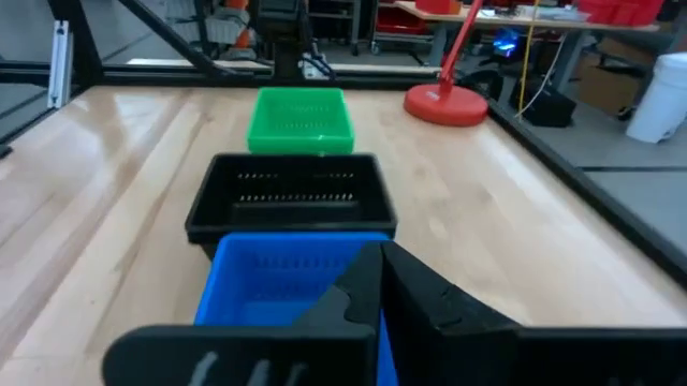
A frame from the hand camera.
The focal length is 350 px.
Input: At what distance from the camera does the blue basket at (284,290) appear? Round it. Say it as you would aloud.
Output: Twenty-five centimetres.
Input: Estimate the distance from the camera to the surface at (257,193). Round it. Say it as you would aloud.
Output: Thirty-five centimetres.
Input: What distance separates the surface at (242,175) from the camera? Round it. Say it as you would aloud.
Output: Thirty-four centimetres.
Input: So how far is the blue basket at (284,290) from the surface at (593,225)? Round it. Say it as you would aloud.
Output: Thirty-four centimetres.
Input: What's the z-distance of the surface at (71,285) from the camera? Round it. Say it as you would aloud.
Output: Twenty-seven centimetres.
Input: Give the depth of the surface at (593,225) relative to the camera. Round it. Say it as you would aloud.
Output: Thirty-eight centimetres.
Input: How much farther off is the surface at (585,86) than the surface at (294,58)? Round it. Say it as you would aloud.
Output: Two hundred forty-five centimetres.
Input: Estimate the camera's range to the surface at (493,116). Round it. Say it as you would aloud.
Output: Sixty centimetres.
